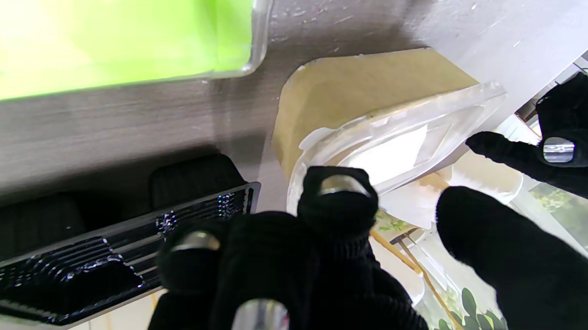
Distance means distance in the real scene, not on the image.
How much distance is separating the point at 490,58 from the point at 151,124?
347 millimetres

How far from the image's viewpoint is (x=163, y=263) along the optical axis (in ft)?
0.214

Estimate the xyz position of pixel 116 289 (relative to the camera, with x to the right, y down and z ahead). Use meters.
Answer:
(-0.157, 0.110, 0.243)

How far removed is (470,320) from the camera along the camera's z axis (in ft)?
1.375

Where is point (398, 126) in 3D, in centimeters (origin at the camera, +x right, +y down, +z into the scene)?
(5.9, -2.2, 15.2)

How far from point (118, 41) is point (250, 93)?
3.40 inches

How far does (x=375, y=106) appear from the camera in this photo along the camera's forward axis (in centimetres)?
14.9

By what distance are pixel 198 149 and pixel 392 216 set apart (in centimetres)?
49.8

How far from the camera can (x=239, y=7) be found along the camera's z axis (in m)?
0.093

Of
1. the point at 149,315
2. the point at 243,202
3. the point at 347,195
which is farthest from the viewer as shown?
the point at 149,315

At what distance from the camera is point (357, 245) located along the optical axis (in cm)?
6.5

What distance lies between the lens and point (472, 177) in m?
0.752

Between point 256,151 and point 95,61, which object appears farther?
point 256,151

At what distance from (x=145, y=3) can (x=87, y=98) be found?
0.214 ft

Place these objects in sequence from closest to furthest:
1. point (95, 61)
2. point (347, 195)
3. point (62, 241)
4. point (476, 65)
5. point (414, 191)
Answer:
point (347, 195), point (95, 61), point (62, 241), point (476, 65), point (414, 191)

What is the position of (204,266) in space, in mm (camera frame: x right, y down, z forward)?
(-21, 23, 63)

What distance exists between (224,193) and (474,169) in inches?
31.72

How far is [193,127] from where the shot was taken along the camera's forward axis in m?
0.164

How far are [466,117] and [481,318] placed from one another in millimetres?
401

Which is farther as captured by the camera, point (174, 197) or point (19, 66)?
point (174, 197)

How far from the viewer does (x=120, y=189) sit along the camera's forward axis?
177mm

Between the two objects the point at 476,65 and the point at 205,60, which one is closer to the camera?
the point at 205,60

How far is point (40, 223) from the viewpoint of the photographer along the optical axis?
0.142 m
